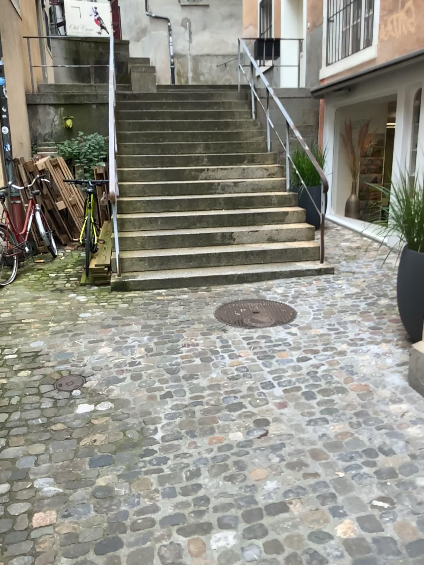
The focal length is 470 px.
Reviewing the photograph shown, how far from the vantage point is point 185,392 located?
9.33 ft

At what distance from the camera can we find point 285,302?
14.0 ft

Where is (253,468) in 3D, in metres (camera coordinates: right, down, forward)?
(0.20, 0.90, 2.19)

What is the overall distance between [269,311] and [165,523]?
2.32 meters

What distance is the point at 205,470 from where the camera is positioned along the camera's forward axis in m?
2.19

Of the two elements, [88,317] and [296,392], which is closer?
[296,392]

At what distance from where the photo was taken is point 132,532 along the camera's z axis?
187cm

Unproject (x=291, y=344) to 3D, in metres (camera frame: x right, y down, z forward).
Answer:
(0.59, 0.50, 3.43)

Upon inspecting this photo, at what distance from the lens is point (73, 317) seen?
3980mm

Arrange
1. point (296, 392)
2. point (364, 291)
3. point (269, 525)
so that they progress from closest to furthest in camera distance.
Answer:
1. point (269, 525)
2. point (296, 392)
3. point (364, 291)

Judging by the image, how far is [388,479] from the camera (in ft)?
6.88

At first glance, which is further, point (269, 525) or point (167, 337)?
point (167, 337)

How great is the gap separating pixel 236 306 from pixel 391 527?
96.9 inches

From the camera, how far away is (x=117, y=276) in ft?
15.9

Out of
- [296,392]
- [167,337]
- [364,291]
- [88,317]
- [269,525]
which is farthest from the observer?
[364,291]

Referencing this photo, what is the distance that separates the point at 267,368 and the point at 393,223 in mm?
1364

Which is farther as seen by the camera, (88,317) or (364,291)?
(364,291)

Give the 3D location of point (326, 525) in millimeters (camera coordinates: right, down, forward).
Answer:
(461, 992, 1864)

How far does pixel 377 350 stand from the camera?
3.24 m

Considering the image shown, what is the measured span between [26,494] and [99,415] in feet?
2.06

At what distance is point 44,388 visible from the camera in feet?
9.54

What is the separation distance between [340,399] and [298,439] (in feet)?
1.50

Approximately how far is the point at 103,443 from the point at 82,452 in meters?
0.12
